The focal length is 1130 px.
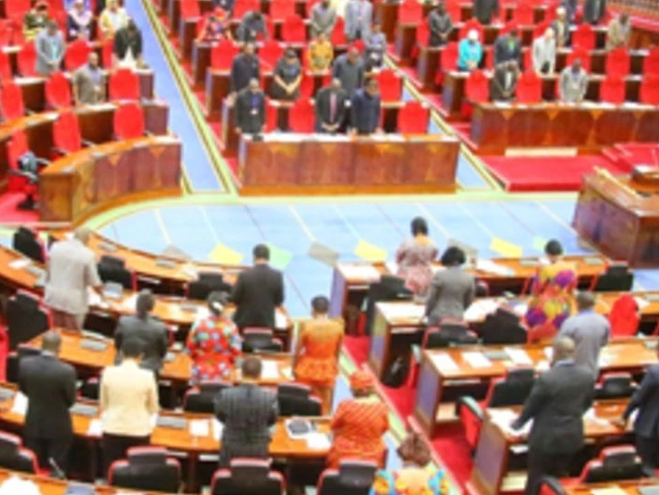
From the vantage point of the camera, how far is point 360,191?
14808mm

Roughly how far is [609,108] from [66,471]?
1161 cm

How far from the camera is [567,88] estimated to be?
1696cm

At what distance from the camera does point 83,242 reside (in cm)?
899

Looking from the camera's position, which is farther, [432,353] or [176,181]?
[176,181]

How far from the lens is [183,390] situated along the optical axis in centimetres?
858

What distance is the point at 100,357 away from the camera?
28.0 ft

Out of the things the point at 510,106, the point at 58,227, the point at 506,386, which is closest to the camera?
the point at 506,386

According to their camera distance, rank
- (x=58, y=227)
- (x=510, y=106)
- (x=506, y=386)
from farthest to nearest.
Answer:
(x=510, y=106)
(x=58, y=227)
(x=506, y=386)

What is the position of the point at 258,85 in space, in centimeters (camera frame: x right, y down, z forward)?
(-91, -206, 1431)

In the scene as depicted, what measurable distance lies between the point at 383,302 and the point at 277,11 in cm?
919

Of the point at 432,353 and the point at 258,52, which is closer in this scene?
the point at 432,353

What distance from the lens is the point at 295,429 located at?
774 centimetres

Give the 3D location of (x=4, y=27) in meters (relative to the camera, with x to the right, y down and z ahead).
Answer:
(-4.60, -3.11, 15.61)

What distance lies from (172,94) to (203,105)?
0.58 m

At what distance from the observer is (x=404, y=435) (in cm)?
937

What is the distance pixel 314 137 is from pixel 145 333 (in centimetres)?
687

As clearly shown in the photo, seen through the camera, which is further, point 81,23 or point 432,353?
point 81,23

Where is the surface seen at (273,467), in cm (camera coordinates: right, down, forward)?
(-38, 147, 757)

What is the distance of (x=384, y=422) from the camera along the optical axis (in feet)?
23.7

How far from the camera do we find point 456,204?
48.8 ft

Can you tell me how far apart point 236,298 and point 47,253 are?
2.29 m

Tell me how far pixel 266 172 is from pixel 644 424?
7.06 metres
